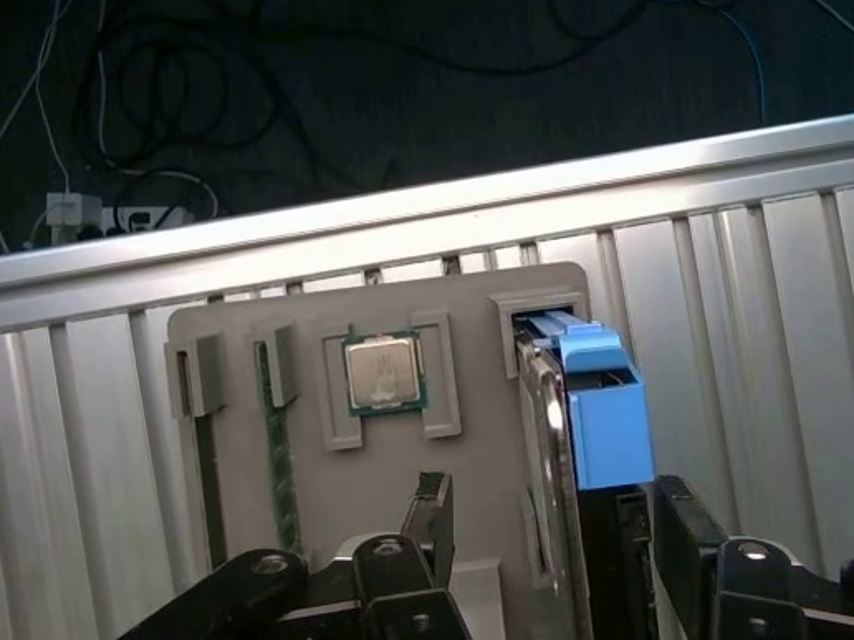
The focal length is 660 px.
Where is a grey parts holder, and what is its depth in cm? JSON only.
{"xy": [303, 473], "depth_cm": 31.7}
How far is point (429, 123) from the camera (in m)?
1.159
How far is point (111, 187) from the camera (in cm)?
113.9
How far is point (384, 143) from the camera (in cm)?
115.5
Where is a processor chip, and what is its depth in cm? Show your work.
Pixel: (384, 371)
Edges: (380, 336), (388, 410)
Size in pixels = √((388 − 380)² + (410 − 336)²) = 74 px
True size ≈ 3.5 cm
Distance from the camera = focal length × true size ÷ size in pixels = 660 × 3.5 ÷ 74 = 31.2 cm
